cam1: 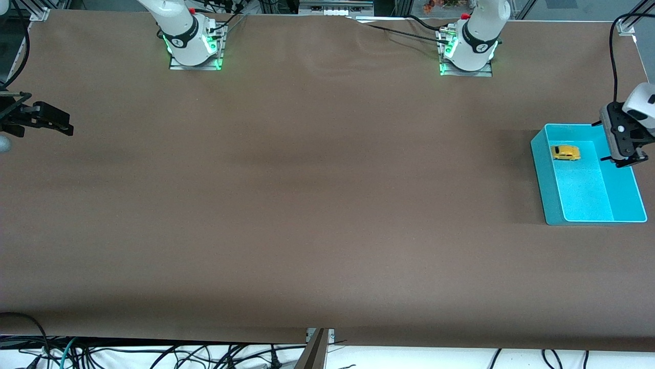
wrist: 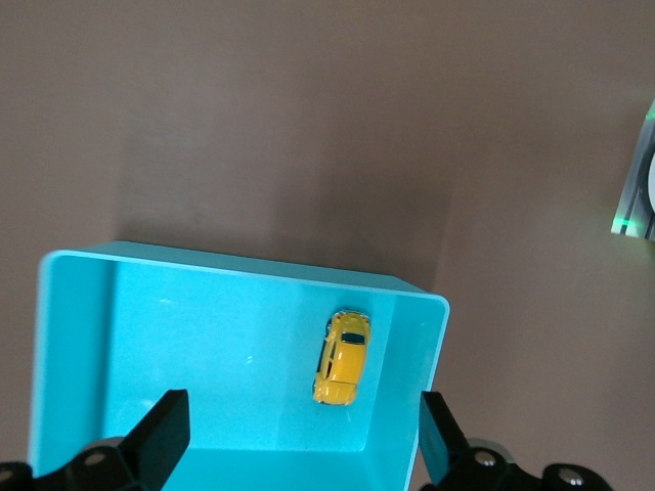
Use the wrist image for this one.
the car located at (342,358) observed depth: 40.3 centimeters.
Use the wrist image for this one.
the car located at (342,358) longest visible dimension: 10.2 centimeters.
